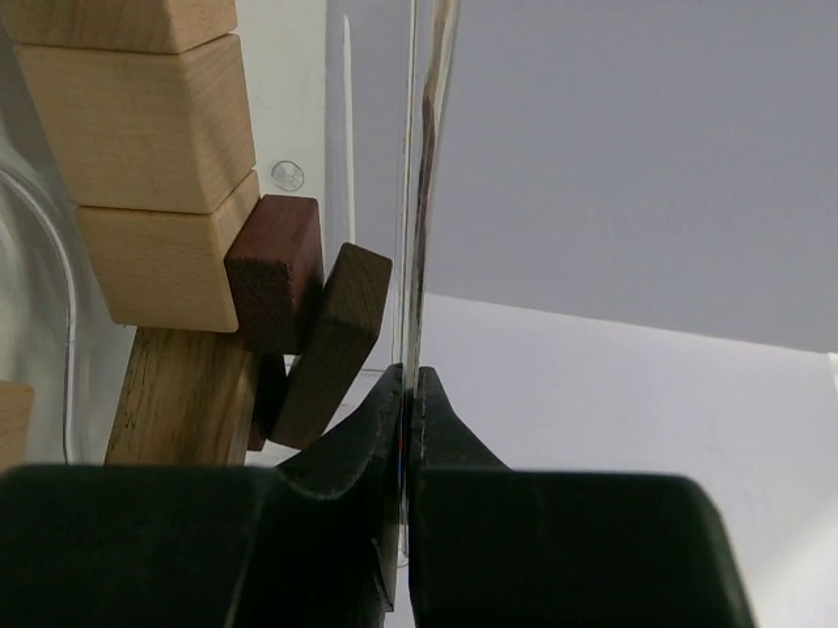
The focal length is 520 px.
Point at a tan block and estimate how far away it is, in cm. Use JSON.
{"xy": [149, 131], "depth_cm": 9.8}
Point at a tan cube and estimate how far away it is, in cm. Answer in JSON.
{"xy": [100, 25], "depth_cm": 8.8}
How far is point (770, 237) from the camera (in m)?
0.630
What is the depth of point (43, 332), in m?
0.125
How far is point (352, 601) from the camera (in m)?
0.064
